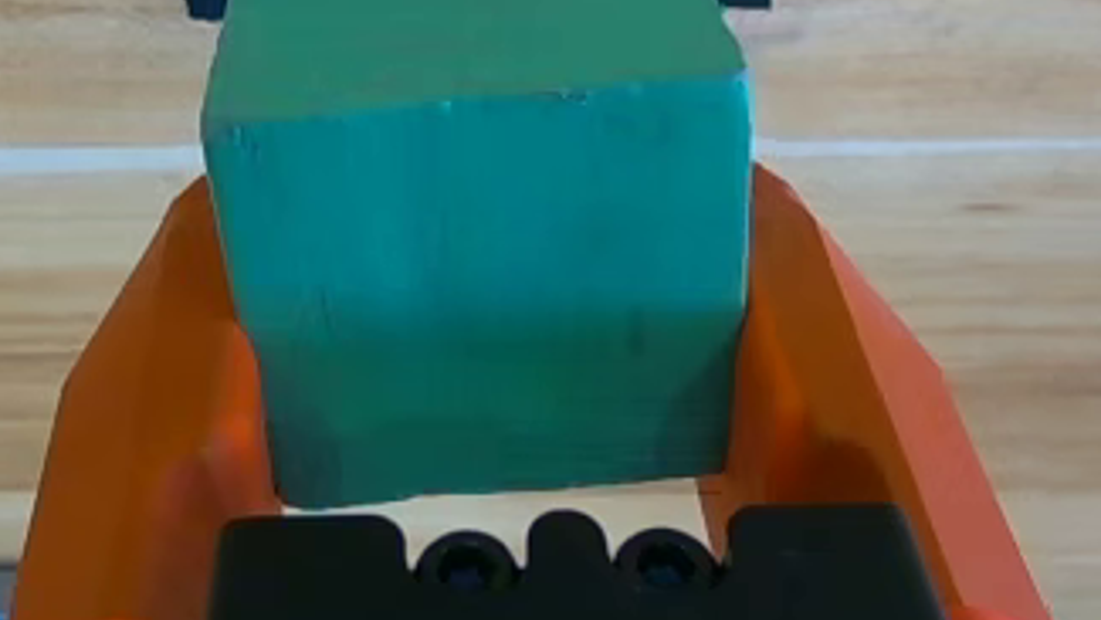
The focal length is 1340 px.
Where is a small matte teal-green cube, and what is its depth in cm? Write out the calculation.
Pixel: (482, 188)
Edges: (216, 218), (750, 172)
Apparent size = √((750 - 216)² + (218 - 172)²) = 536 px
Physical size ≈ 4.2 cm
Depth = focal length · physical size / apparent size = 1340 · 4.2 / 536 = 10.5 cm
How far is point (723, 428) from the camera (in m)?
0.117
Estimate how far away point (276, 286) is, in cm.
10.9
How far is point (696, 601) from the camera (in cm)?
7.5
